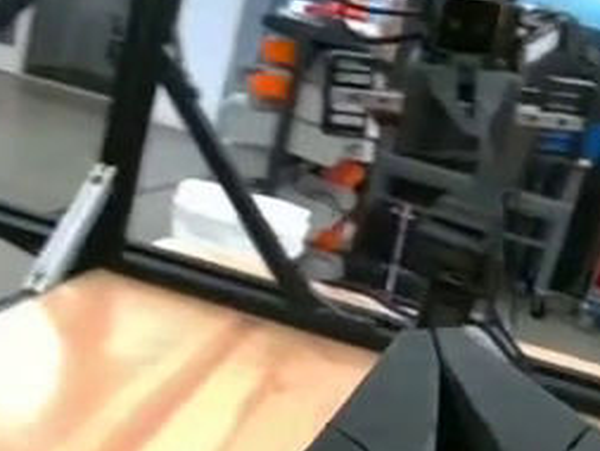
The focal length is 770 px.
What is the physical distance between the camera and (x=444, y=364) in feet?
0.30

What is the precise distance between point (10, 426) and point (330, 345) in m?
0.34

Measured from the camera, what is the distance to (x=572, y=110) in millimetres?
511

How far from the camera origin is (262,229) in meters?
0.77

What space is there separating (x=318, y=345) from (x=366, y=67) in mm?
320

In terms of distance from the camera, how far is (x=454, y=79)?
1.597ft

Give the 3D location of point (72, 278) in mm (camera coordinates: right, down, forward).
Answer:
(-221, 52, 767)

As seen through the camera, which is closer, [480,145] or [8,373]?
[480,145]

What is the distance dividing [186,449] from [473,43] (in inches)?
12.89

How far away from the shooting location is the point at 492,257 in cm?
73.2

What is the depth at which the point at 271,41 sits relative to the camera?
2736 millimetres

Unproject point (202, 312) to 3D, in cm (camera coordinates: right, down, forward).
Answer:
(-9.3, 8.4, 75.6)

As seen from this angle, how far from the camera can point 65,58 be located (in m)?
4.76

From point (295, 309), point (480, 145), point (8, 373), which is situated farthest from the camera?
point (295, 309)

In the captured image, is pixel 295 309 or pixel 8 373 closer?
pixel 8 373

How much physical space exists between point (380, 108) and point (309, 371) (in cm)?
26.5

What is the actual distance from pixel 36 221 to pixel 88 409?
382mm

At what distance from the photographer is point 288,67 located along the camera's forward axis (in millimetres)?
2711

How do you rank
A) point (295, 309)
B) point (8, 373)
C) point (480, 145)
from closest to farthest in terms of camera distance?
point (480, 145) → point (8, 373) → point (295, 309)

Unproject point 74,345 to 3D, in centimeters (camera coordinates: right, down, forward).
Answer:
(-17.5, 9.4, 61.4)

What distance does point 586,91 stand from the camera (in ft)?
1.68

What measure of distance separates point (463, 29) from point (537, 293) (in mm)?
4083
